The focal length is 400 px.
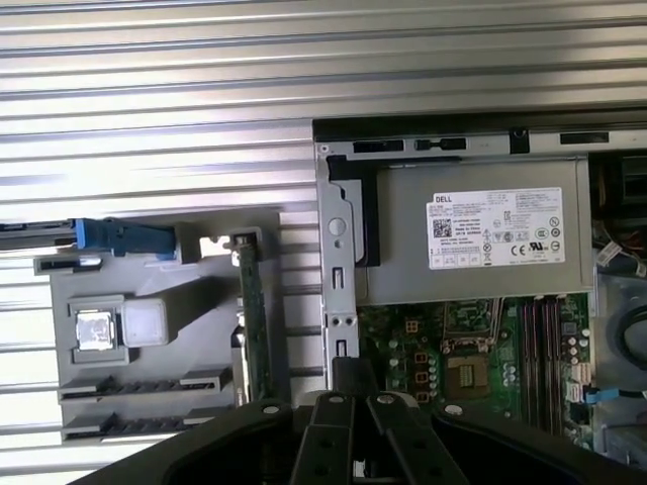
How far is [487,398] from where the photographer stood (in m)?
0.368

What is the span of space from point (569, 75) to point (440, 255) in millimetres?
279

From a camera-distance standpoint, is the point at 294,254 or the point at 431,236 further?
the point at 294,254

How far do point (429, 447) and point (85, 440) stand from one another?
376 millimetres

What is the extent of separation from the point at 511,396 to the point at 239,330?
258 millimetres

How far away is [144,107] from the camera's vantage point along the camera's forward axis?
377 millimetres

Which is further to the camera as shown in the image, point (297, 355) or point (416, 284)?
point (297, 355)

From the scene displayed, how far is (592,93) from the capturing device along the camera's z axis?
37.3cm

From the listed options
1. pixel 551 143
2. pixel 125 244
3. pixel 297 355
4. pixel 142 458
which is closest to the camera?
pixel 142 458

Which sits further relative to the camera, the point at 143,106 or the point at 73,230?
the point at 143,106

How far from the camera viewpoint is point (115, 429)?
1.197 ft

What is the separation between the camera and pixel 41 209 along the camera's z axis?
37.7cm

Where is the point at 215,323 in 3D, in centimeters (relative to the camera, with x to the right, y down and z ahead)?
(-10.1, 7.2, 37.2)

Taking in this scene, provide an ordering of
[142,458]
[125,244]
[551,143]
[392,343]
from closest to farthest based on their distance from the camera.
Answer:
[142,458] → [551,143] → [125,244] → [392,343]

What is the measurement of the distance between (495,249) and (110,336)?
0.331 meters

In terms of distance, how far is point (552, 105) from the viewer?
374mm

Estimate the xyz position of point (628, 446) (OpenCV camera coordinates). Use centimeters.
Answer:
(27.7, 18.1, 36.0)

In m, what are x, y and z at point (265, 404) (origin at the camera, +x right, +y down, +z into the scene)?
(-0.016, 0.043, 0.109)

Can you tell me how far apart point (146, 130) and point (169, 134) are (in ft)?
0.074

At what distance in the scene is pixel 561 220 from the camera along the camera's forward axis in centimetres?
22.4

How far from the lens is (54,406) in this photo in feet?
1.245

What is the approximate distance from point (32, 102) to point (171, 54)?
14.0cm

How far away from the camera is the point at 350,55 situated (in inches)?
14.78
